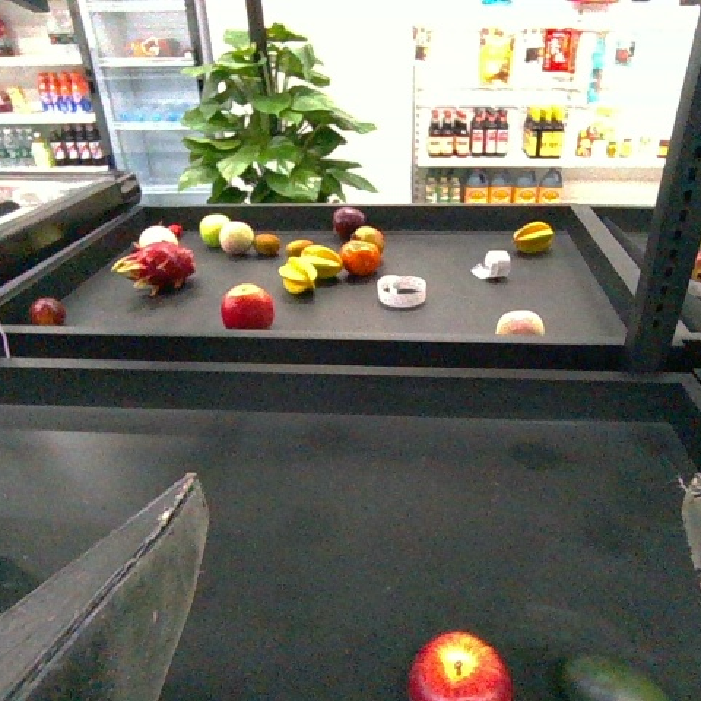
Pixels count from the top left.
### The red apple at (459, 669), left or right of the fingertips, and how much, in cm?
right by 4.8cm

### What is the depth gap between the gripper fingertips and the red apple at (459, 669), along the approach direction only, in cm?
roughly 18.9cm

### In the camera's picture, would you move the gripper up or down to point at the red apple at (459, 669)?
down

